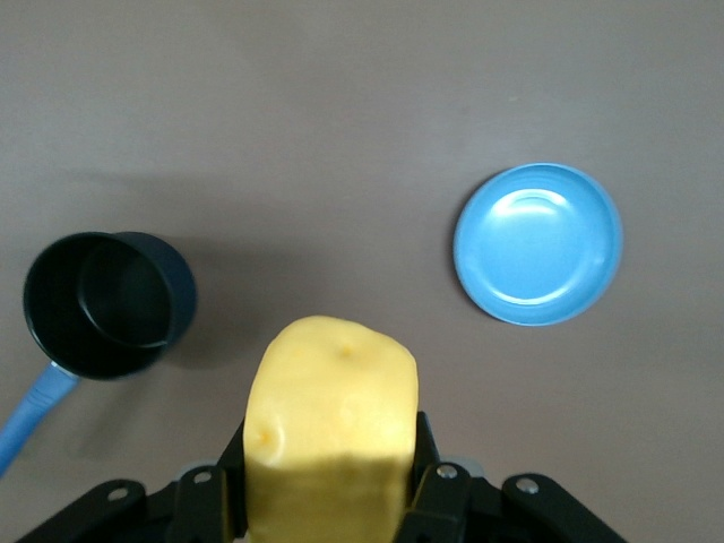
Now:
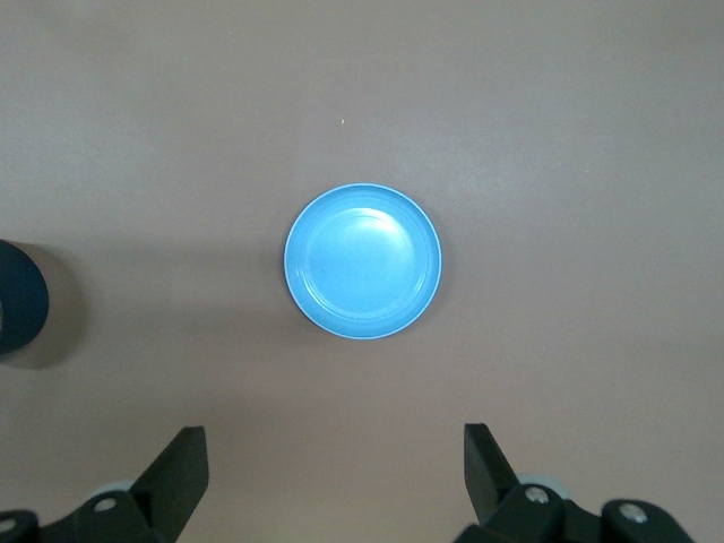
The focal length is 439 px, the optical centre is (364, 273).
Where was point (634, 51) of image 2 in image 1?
out of view
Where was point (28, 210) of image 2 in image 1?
[178, 202]
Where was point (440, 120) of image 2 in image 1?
[617, 94]
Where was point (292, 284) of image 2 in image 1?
[463, 270]
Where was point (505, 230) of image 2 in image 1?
[680, 207]
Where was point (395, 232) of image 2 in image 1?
[568, 213]
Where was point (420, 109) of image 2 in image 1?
[596, 82]
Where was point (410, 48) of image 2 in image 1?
[587, 17]
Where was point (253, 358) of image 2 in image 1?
[415, 349]
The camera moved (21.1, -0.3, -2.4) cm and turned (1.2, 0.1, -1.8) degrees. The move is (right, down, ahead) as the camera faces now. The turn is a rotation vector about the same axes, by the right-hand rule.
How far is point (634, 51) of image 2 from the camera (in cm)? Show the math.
Match in image 1: out of view, so can't triangulate
Depth by eye: about 52.9 cm
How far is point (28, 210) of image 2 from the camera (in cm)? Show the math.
Match in image 1: (178, 202)
Lens distortion: small
Corrected for the turn = (178, 202) rotated by (-1.2, -0.1, 1.8) degrees = (180, 206)
Shift in x = 180 - 28 = 152 px
Pixels from centre = 180 - 364 = -184 px
Depth = (focal length * move right - pixels from centre * move ahead) / shift = (439 * 21.1 - (-184) * (-2.4)) / 152 = (9262.9 - 441.6) / 152 = 8821.3 / 152 = 58.0 cm
